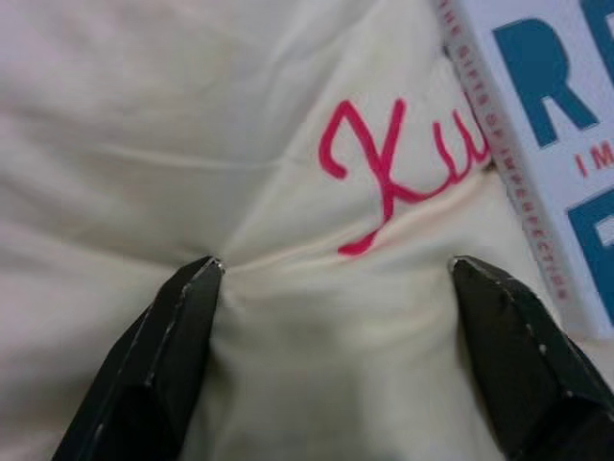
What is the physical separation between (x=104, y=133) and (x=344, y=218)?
0.058 m

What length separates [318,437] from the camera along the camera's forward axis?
0.083m

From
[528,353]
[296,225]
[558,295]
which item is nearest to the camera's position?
[528,353]

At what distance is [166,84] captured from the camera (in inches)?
3.46

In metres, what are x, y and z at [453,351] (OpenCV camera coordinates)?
(0.035, 0.030, 0.096)

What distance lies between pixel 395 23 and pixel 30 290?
11.4cm

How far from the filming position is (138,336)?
7.2 centimetres

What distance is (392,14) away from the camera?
0.366 ft

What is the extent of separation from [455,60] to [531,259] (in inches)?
2.57

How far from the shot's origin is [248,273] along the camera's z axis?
9.8 cm

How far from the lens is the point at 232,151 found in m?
0.092

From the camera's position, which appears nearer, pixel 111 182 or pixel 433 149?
pixel 111 182

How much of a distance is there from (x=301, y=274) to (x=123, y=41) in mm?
65

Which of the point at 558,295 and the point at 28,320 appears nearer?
the point at 28,320

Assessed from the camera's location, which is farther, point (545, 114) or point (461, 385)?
point (545, 114)

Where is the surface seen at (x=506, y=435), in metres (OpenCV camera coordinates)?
(0.039, 0.041, 0.078)

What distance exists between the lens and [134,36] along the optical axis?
0.085 meters

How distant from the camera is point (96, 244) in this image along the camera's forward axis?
8.9 centimetres

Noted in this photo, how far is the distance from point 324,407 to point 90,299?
5.7cm

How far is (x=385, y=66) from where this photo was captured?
110 mm

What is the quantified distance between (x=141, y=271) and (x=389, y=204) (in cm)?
6.5

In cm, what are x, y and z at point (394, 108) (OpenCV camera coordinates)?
(2.4, -3.4, 11.0)

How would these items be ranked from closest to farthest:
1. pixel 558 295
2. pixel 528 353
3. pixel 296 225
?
pixel 528 353 → pixel 296 225 → pixel 558 295
